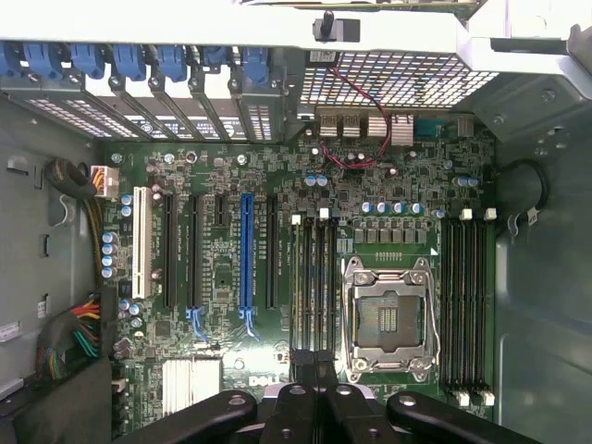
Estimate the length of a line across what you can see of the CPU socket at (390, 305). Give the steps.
Actual size ≈ 8.4 cm
Edges: (390, 269), (390, 371)
Size in pixels = 371 - 269 = 102 px
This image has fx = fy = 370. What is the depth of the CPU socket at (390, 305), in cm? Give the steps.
Depth = focal length * actual size / size in pixels = 370 * 8.4 / 102 = 30.5 cm
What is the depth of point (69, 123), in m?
0.242
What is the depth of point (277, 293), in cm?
29.9
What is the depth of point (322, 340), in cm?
29.8
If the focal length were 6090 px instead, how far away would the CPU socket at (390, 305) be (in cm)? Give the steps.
Depth = focal length * actual size / size in pixels = 6090 * 8.4 / 102 = 501.5 cm
